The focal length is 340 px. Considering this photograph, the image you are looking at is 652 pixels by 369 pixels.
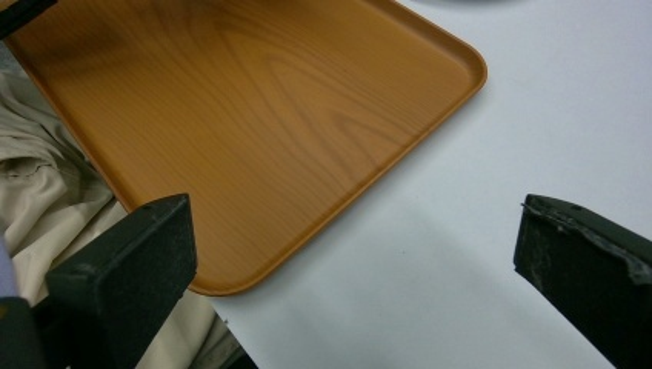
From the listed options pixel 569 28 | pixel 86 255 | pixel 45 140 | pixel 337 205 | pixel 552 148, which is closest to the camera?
pixel 86 255

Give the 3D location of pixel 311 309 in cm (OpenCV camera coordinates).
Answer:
(-0.7, 6.7, 17.7)

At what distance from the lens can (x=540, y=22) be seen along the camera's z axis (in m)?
0.300

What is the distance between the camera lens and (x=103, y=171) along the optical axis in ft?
0.688

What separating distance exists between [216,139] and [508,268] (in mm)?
199

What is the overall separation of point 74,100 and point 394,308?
26.6 cm

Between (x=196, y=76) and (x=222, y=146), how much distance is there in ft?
0.241

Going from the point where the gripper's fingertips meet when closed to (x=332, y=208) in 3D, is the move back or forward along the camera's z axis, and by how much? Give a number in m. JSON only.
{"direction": "forward", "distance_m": 0.091}

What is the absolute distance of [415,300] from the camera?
0.180m

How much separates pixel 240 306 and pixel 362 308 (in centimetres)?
6.4

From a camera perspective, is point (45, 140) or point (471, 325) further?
point (45, 140)

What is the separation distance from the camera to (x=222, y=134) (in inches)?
9.06

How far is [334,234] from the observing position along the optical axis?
198 mm

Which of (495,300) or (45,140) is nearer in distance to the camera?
(495,300)

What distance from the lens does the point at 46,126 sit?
0.259 metres

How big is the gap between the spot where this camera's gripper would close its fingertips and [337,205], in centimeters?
9.2

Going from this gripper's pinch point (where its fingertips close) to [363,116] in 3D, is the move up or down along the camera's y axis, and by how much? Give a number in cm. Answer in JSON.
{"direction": "up", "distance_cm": 5.5}

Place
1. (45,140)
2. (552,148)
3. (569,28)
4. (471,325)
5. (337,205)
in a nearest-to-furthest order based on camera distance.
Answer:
(471,325)
(337,205)
(552,148)
(45,140)
(569,28)

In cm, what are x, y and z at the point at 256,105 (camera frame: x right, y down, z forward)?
(-5.0, -5.7, 24.3)

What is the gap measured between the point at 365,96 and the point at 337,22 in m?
0.089

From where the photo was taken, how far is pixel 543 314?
0.177 m

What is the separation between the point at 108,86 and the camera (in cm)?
25.2

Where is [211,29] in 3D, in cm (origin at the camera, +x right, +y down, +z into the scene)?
(-9.7, -13.2, 28.5)

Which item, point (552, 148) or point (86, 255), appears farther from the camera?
point (552, 148)

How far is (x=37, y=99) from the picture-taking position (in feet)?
0.892

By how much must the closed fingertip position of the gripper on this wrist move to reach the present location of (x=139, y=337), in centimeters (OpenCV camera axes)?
(-4.7, 2.5, -4.4)

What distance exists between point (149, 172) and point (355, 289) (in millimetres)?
149
